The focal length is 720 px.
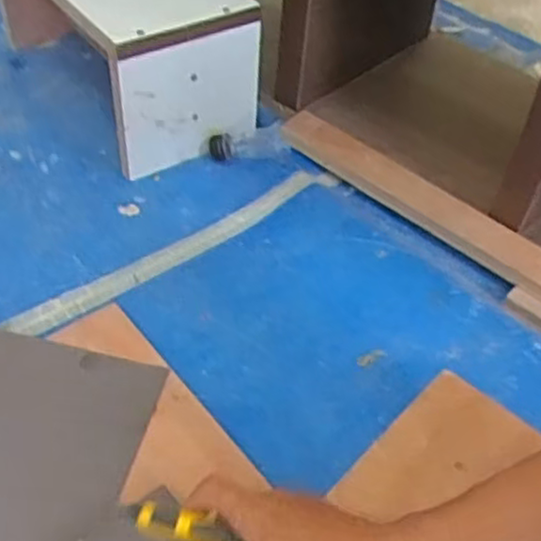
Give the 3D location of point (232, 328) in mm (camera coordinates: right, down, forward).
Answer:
(-37, 56, 713)

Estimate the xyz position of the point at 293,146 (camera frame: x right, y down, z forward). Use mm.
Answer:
(29, -153, 892)

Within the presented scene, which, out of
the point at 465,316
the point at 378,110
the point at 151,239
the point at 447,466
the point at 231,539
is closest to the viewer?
the point at 231,539

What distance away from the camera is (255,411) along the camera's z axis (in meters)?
0.65

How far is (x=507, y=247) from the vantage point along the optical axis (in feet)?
2.52

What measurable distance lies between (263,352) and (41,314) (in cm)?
22.1

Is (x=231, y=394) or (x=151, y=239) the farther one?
(x=151, y=239)

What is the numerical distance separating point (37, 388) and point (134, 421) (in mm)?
90

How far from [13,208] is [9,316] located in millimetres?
157

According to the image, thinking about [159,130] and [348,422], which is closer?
[348,422]

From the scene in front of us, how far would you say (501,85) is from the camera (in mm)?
1030

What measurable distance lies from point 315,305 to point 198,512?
300mm

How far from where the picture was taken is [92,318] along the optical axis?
70.0 centimetres

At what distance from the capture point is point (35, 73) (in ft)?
3.33

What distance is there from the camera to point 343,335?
71.3 centimetres

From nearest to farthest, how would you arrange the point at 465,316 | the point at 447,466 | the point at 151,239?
the point at 447,466
the point at 465,316
the point at 151,239

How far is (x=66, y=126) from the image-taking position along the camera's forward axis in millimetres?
939

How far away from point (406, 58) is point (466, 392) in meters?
0.57

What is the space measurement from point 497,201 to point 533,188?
0.04m

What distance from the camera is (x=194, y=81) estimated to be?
2.714ft

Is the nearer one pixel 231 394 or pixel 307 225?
pixel 231 394

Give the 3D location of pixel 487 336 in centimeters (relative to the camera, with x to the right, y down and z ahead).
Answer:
(21.3, 6.5, 70.6)

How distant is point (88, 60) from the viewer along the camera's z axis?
1051 millimetres
